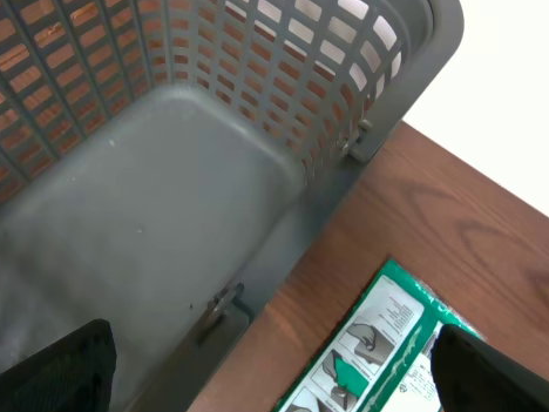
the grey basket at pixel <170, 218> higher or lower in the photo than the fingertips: higher
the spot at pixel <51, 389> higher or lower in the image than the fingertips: lower
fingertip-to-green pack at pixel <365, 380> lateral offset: right by 9.2 cm
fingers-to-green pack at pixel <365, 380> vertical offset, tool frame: down by 26.0 cm
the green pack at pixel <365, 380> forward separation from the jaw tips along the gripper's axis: 20.4 cm
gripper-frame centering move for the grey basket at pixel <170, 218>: left by 12.0 cm, down by 12.7 cm
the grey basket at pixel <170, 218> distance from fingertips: 35.7 cm
